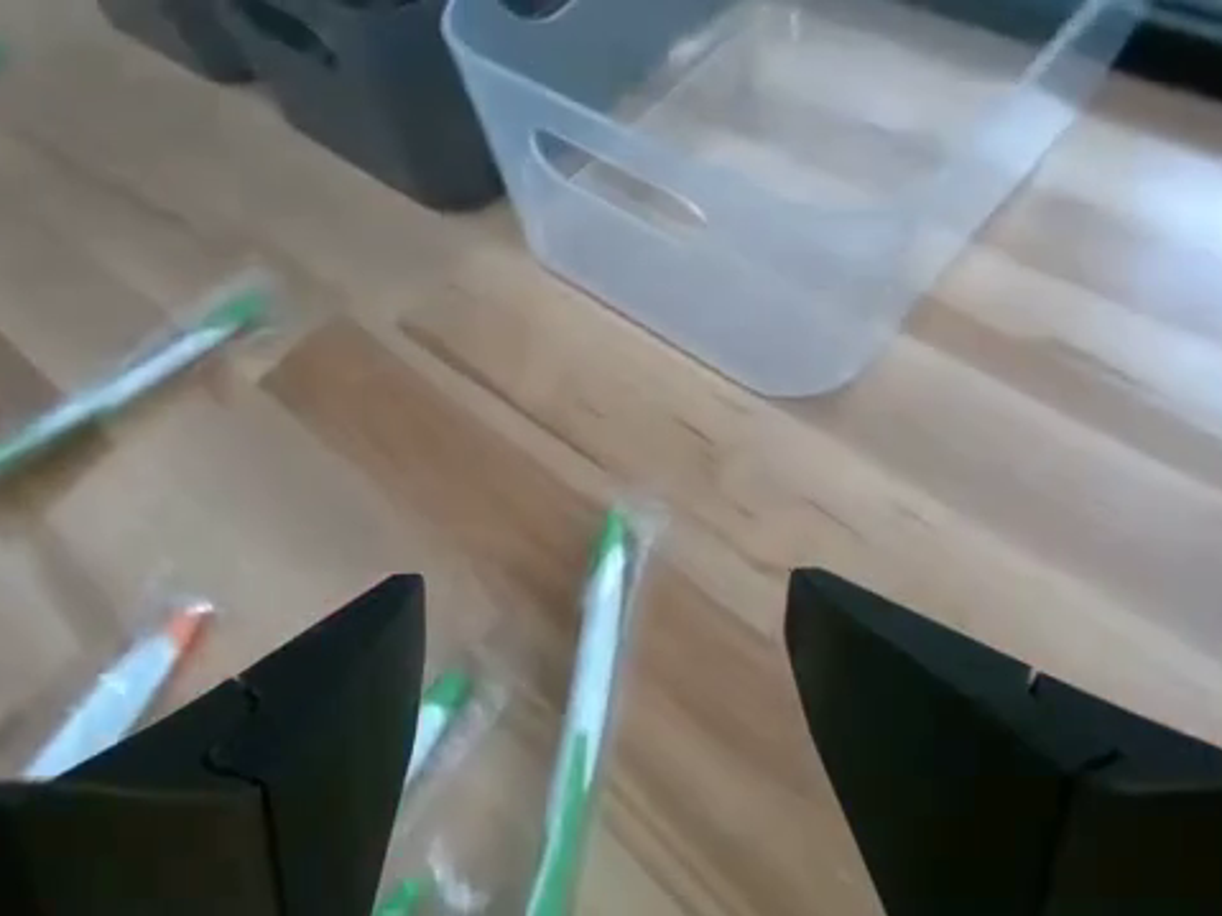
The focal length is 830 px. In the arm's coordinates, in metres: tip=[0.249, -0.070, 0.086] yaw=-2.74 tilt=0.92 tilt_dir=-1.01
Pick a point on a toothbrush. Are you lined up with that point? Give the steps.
Toothbrush: pixel (103, 399)
Spot straight below the gripper: (661, 757)
Offset right in the picture: about -0.175 m
Offset up in the picture: about 0.118 m
Picture right, in the arm's axes = (cos(yaw), sin(yaw)) = (cos(-2.74), sin(-2.74)) = (-0.920, -0.391)
Picture up, in the arm's axes = (-sin(yaw), cos(yaw)) = (0.391, -0.920)
Move = offset right * picture right + offset up * picture up = -0.175 * (-0.920, -0.391) + 0.118 * (0.391, -0.920) = (0.207, -0.040) m
New position = tip + move = (0.249, -0.070) + (0.207, -0.040) = (0.456, -0.110) m
Distance to move = sqrt(0.207^2 + (-0.040)^2) = 0.211 m
Lined up (within 0.02 m)? 0.211 >= 0.02, so no
